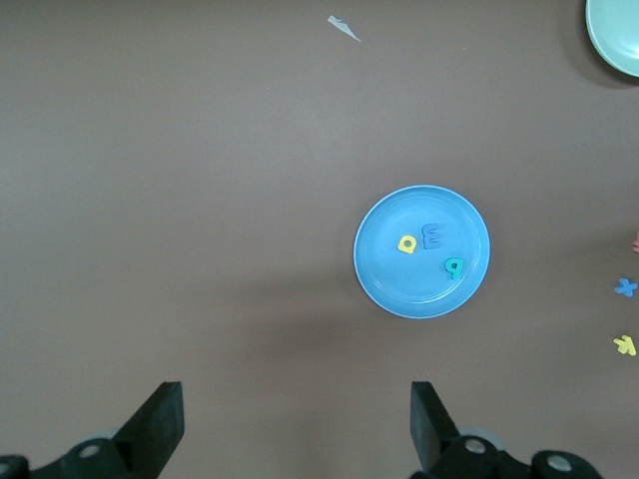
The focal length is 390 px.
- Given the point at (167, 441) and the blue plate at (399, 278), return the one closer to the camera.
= point at (167, 441)
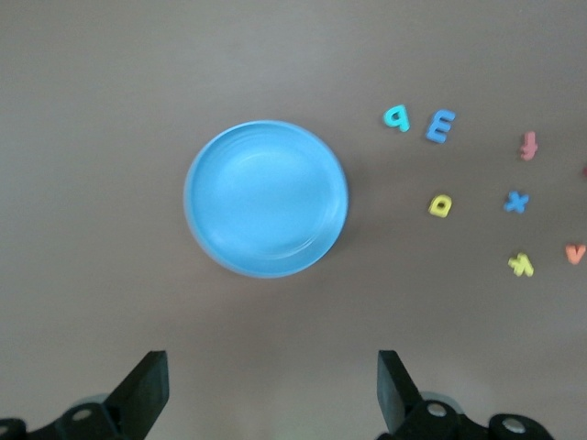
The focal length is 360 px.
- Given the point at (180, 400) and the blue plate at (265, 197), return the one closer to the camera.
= blue plate at (265, 197)
